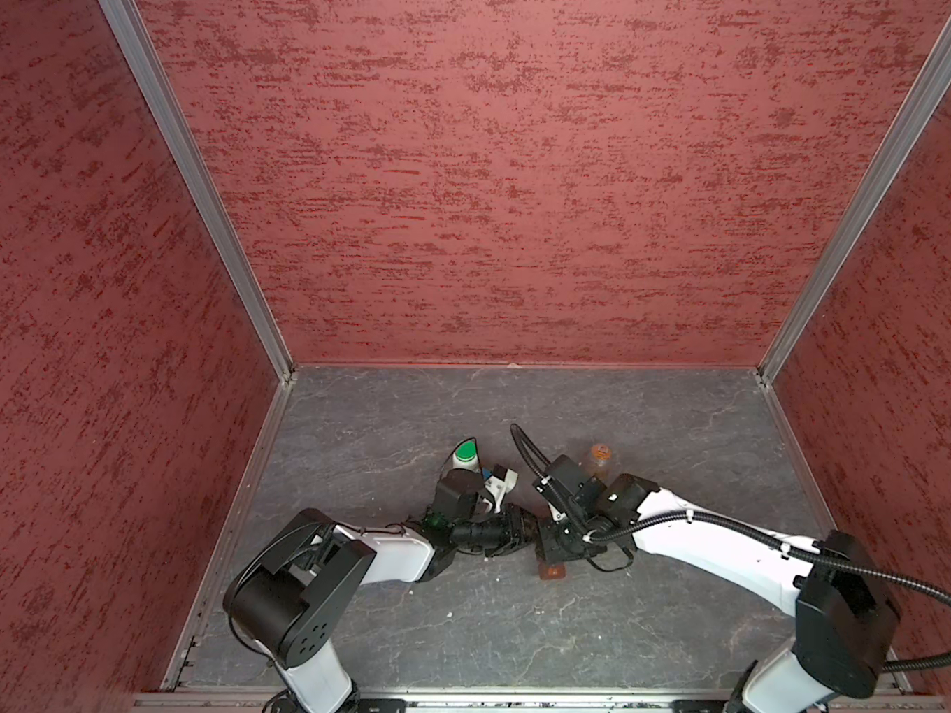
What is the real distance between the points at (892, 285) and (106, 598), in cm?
134.6
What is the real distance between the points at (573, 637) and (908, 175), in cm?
95.5
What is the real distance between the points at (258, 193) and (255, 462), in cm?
55.7
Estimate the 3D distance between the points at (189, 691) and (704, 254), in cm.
121.1
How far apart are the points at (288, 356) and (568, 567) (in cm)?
84.8
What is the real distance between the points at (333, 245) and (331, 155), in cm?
18.4
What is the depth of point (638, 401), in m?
1.18
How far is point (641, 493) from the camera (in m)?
0.60
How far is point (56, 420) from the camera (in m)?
0.64
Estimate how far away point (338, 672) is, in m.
0.63
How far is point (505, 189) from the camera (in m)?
0.92
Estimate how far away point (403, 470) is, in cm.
106.0
